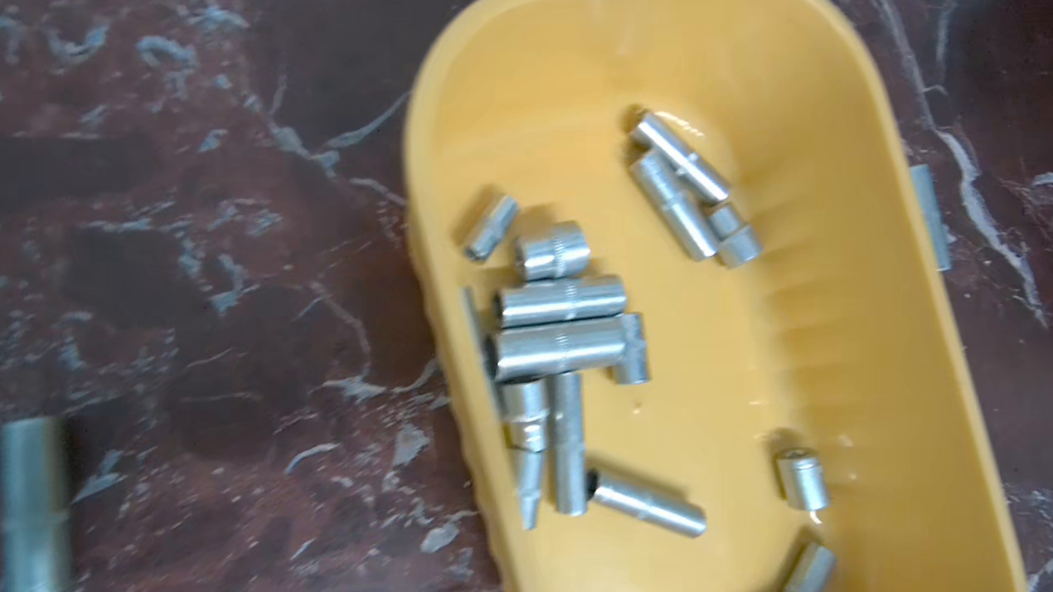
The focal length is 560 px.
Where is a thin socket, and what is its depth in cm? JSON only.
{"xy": [809, 575], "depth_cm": 22.2}
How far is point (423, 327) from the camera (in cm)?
19.9
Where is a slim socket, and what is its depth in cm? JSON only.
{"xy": [676, 209], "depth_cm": 22.0}
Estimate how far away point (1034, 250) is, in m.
0.301
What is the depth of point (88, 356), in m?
0.168
